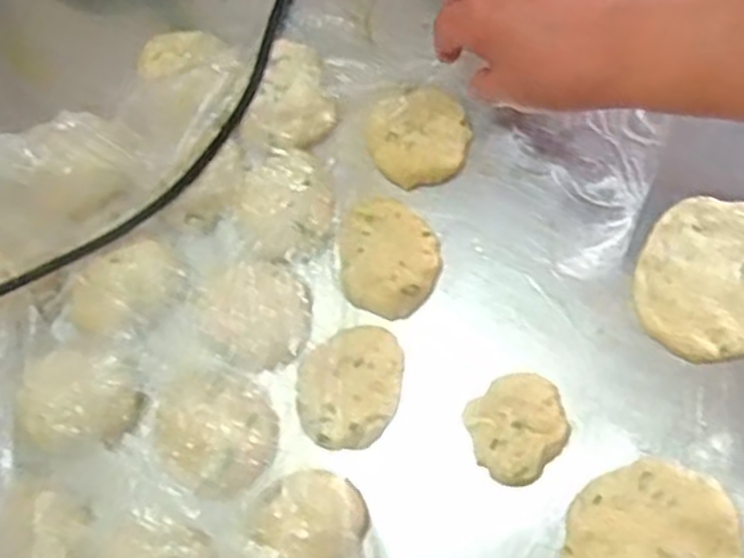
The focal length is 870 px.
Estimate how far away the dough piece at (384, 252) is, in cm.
54.6
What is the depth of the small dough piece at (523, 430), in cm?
50.5
